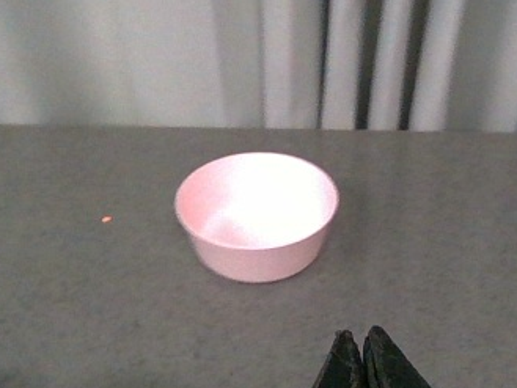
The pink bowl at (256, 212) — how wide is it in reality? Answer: The pink bowl at (256, 212) measures 11.5 centimetres across.
